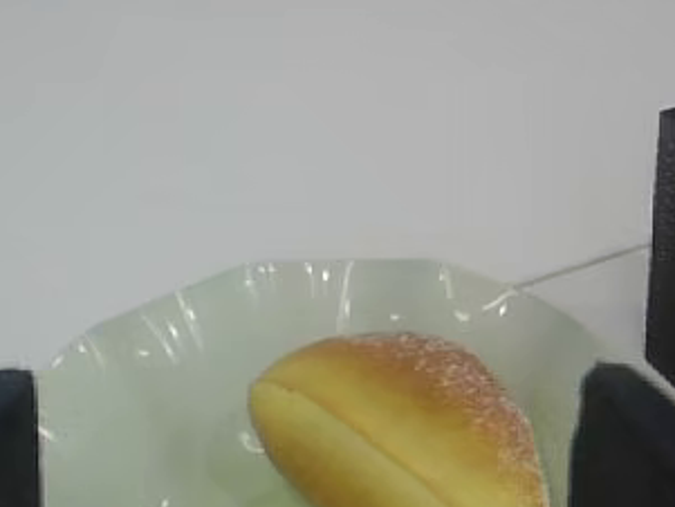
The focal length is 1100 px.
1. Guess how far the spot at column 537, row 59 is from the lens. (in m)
approximately 0.676 m
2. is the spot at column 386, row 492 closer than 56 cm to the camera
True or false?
true
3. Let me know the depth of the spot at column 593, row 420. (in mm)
approximately 114 mm
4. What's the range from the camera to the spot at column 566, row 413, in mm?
approximately 362 mm
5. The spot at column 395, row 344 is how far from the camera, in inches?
approximately 14.4 in
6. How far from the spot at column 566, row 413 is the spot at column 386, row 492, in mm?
approximately 66 mm
